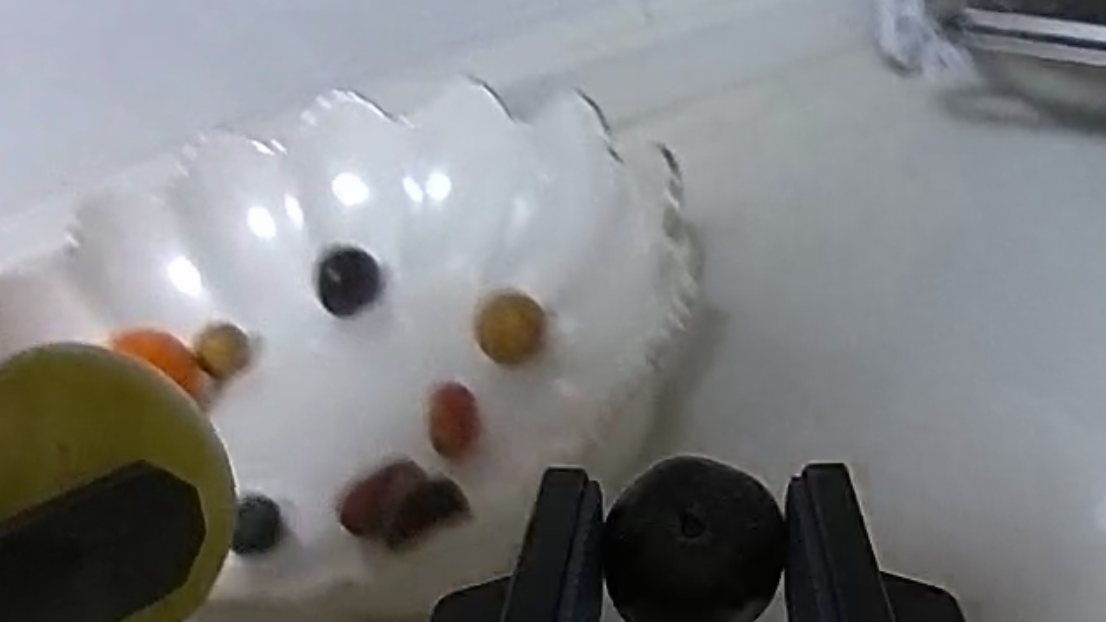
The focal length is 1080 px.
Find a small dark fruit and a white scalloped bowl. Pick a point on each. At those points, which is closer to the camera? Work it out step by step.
Small dark fruit: at (699, 539), depth ≈ 11.7 cm
White scalloped bowl: at (467, 200), depth ≈ 45.1 cm
Compare the depths: 11.7 < 45.1
Closer to the camera: small dark fruit
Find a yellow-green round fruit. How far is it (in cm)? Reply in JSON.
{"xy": [49, 421], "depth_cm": 12.7}
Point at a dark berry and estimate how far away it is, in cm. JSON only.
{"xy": [350, 278], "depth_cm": 42.9}
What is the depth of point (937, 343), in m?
0.39
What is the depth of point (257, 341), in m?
0.43
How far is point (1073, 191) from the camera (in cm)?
45.9
